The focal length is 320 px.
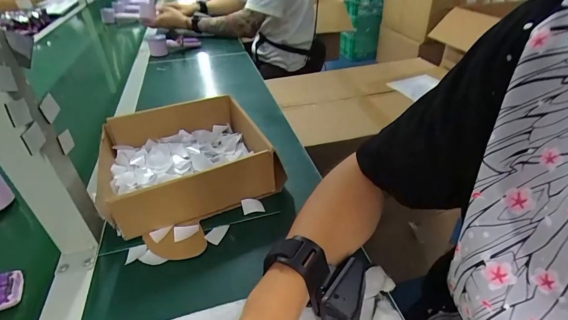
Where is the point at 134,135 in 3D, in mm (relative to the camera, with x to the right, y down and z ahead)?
(-244, -40, 516)

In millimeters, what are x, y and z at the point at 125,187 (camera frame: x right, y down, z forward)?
(-211, 36, 420)

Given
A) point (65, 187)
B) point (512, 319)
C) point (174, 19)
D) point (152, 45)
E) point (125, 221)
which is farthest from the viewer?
point (174, 19)

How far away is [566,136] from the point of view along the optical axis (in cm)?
19.4

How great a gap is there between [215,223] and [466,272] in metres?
0.28

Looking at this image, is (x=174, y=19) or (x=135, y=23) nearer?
(x=174, y=19)

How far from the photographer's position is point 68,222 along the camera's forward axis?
355 mm

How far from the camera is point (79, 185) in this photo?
35.9 centimetres

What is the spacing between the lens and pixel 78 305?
0.32 meters

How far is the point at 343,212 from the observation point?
1.177 feet

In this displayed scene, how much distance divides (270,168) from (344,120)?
48.5 centimetres

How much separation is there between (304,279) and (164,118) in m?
0.37

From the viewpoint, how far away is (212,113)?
55.8 cm

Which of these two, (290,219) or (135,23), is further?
(135,23)

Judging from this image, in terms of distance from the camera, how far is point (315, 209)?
358 mm

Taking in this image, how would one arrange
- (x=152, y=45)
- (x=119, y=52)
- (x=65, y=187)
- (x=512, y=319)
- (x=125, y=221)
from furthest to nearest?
(x=119, y=52), (x=152, y=45), (x=125, y=221), (x=65, y=187), (x=512, y=319)

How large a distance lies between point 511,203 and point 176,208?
336 mm

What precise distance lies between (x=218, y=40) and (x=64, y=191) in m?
0.92

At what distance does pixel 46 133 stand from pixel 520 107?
1.330 ft

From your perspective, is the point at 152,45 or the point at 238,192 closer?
the point at 238,192

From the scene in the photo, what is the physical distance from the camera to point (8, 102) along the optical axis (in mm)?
266

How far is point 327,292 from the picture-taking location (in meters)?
0.27

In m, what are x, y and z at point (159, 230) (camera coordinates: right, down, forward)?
(-0.153, 0.086, 0.389)
